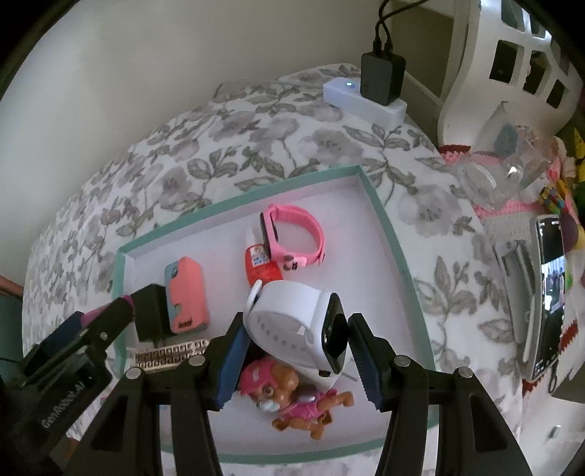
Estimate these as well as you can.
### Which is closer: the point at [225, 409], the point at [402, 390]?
It's the point at [402, 390].

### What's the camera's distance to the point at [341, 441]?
Roughly 13.9 cm.

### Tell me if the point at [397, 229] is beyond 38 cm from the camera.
no

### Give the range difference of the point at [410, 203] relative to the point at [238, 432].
The point at [410, 203] is farther by 4.5 cm.

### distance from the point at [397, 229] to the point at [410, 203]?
About 3.5 cm, straight-line.

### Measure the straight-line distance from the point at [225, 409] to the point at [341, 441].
My estimate is 10.4 cm.

